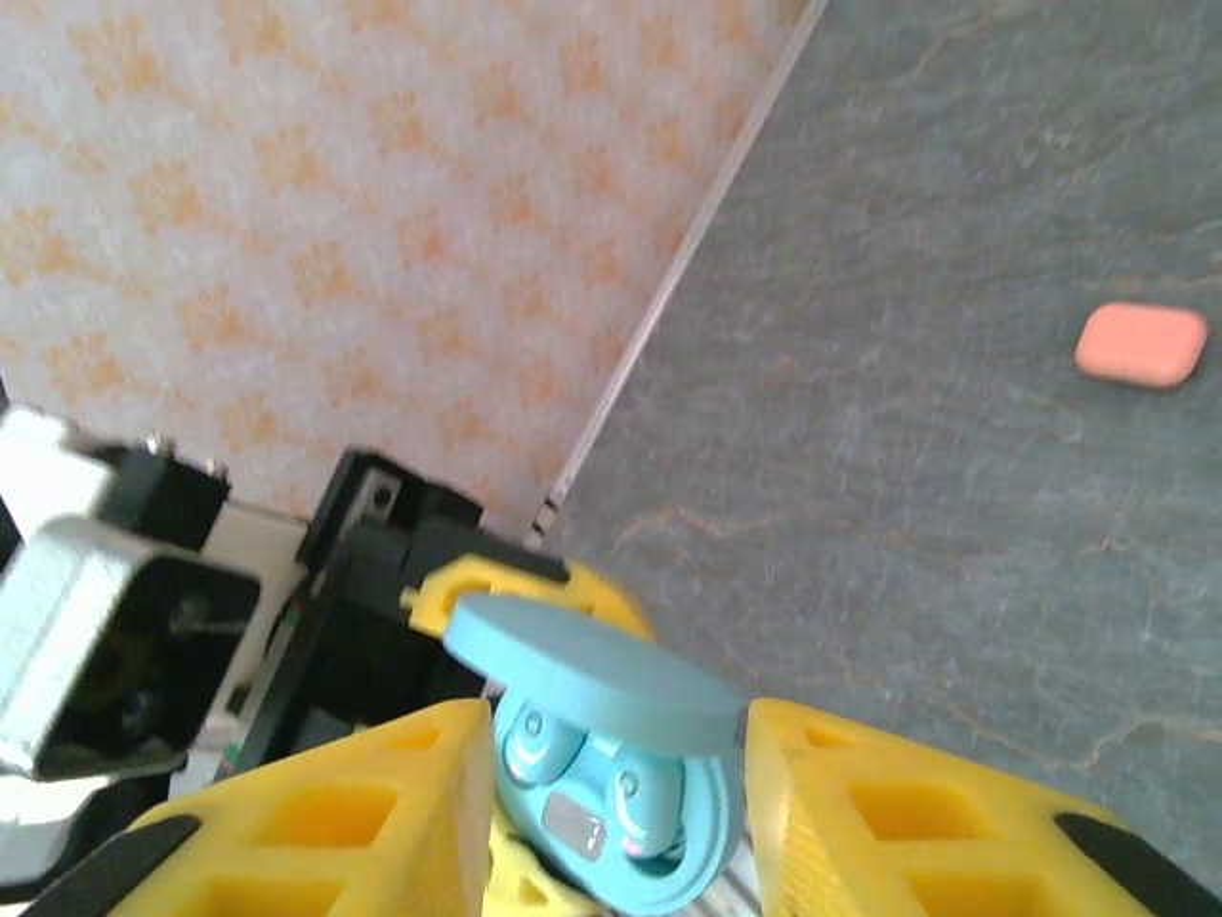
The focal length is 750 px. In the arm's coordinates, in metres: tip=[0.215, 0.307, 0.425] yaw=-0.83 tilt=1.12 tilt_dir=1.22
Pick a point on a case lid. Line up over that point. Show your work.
Case lid: pixel (592, 669)
Going straight down, the gripper lands at: (1198, 803)
Error right in the image ~ -0.021 m
Error up in the image ~ 0.013 m
Image right, in the arm's axes = (cos(yaw), sin(yaw)) = (cos(-0.83), sin(-0.83)) = (0.675, -0.738)
Image up, in the arm's axes = (-sin(yaw), cos(yaw)) = (0.738, 0.675)
Move = error right * image right + error up * image up = -0.021 * (0.675, -0.738) + 0.013 * (0.738, 0.675) = (-0.005, 0.024) m
New position = tip + move = (0.215, 0.307) + (-0.005, 0.024) = (0.210, 0.331) m
Length of the move = sqrt((-0.005)**2 + 0.024**2) = 0.025 m
Lined up already (within 0.02 m)? 0.025 >= 0.02, so no
